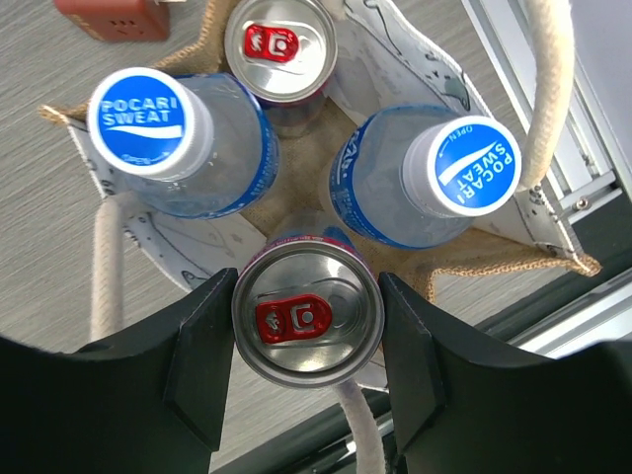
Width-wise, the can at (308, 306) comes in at 5.1 cm.
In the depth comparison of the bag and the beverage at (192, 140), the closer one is the beverage.
